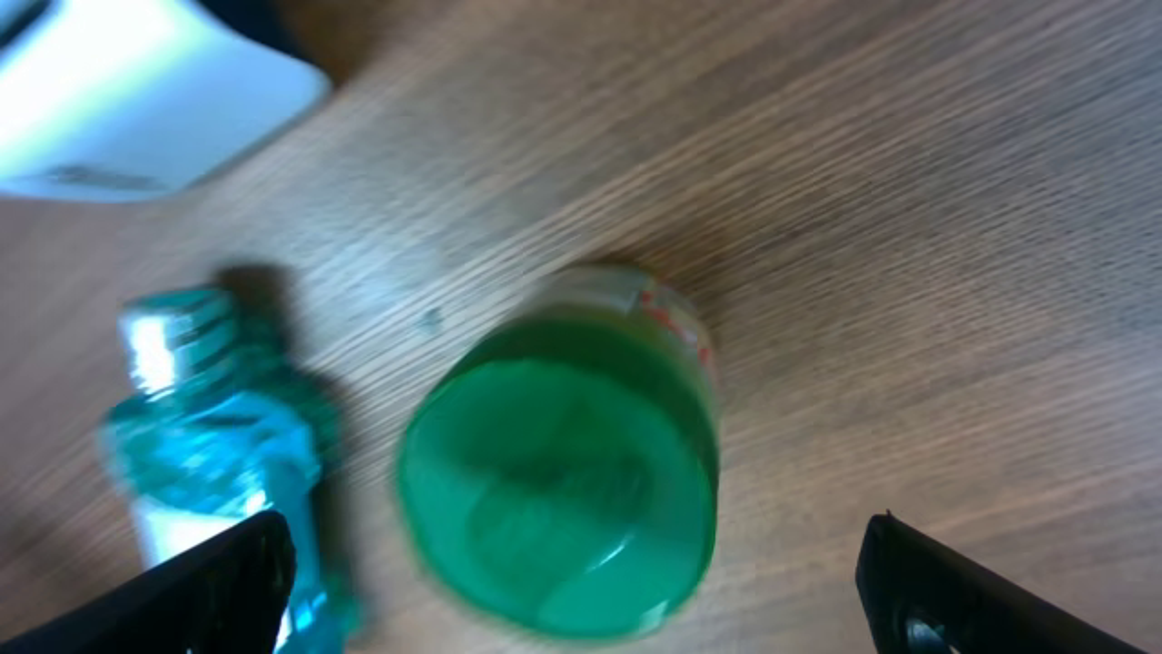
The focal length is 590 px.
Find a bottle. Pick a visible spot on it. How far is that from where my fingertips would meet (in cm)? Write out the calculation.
Where the fingertips would meet: pixel (574, 541), depth ~ 9.5 cm
Bottle: pixel (207, 442), depth ~ 19.9 cm
Ahead = object depth - fingertip depth = 19.9 - 9.5 = 10.4 cm
Right of the fingertips ~ -12.5 cm
Down from the fingertips ~ 0.5 cm
Straight-line distance = sqrt(ahead**2 + right**2 + down**2) = sqrt(10.4**2 + (-12.5)**2 + 0.5**2) = 16.3 cm
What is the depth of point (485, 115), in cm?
17.7
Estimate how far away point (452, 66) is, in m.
0.175
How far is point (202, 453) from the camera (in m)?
0.200
